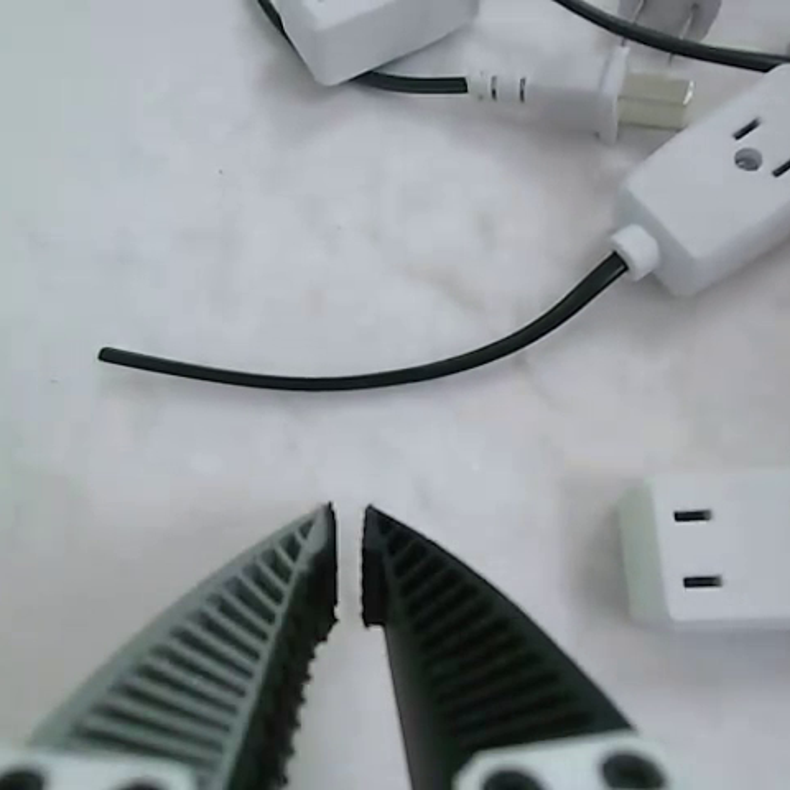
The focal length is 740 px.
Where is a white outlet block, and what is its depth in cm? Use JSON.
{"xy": [780, 547], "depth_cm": 13.7}
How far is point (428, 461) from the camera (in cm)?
16.6
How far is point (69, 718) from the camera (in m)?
0.083
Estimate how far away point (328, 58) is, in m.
0.187
